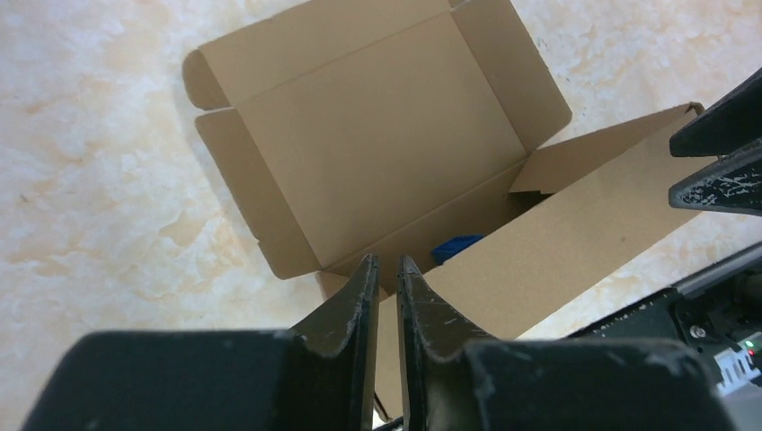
The gripper's remaining advance to be level with the box near <385, 103> is 26.4 centimeters.
Centering the tool tip on the box near <385, 103> calls for a sideways translation of 0.3 centimeters left.
